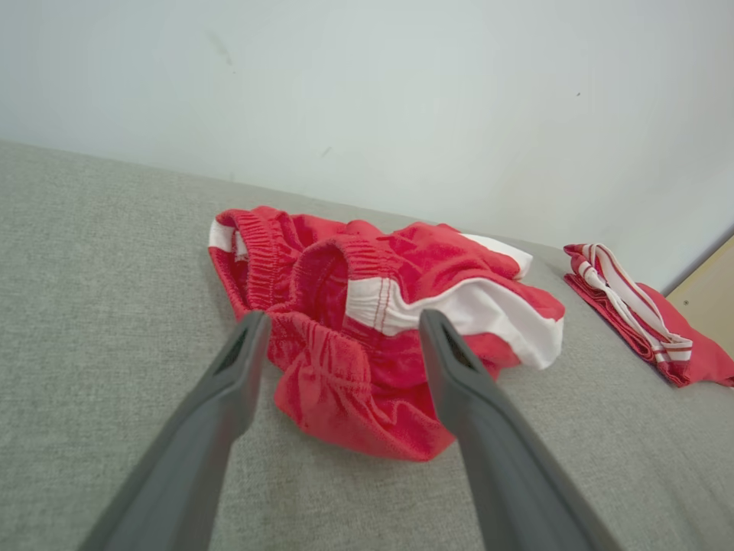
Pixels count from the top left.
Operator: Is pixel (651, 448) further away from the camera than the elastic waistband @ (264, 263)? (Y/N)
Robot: Y
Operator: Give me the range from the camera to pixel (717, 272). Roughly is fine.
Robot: Approx. 43 inches
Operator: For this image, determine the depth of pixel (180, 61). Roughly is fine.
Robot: Approx. 16 inches
